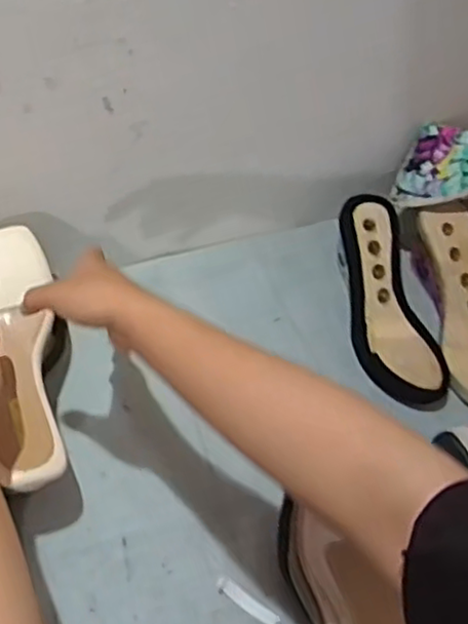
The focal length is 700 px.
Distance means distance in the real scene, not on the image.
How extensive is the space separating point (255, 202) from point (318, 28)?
7.71 inches

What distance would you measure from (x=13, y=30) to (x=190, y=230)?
307 mm

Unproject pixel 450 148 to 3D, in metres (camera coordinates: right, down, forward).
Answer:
(0.225, -0.173, 0.742)

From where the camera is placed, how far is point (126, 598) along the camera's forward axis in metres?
0.601

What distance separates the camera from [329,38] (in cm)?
62.8

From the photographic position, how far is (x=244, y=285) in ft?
2.604

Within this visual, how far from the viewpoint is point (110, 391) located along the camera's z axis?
2.312 feet

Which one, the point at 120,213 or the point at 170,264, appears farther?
the point at 170,264

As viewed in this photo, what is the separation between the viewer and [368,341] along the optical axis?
0.743 m

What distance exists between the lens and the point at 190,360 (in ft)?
1.404

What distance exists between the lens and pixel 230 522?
0.645 meters

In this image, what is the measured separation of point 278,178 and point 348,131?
84 mm

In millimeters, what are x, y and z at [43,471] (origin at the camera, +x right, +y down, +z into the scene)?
(-152, 126, 545)

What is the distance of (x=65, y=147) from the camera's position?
623mm

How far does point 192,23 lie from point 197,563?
0.461 meters

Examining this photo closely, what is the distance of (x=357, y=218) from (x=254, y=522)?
34.2 centimetres

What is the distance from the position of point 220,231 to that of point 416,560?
49.8 cm

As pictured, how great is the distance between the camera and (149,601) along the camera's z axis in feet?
1.974

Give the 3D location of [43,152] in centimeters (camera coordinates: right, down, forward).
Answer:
(-17.4, -14.5, 61.8)
